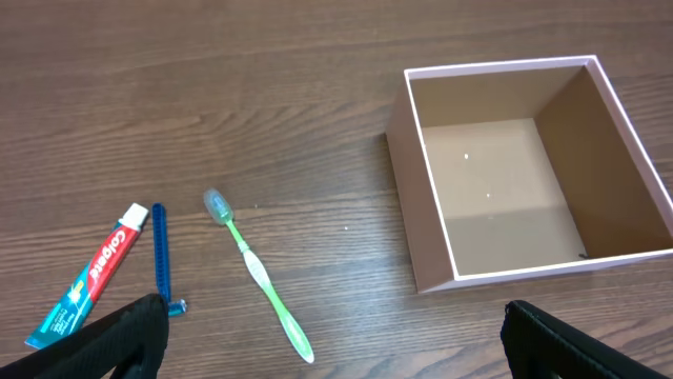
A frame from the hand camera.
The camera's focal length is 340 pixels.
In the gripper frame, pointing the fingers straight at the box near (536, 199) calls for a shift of 0.219 m right and 0.101 m down.
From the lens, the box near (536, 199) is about 0.373 m away.
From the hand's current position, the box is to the right.
